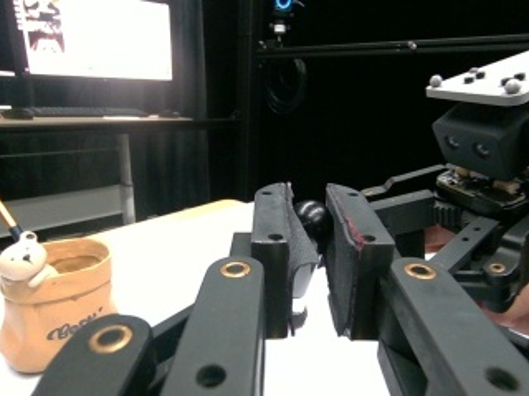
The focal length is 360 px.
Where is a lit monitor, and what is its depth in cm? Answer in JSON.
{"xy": [95, 38], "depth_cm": 160.9}
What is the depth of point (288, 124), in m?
1.599
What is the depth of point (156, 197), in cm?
233.3
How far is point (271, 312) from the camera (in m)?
0.082
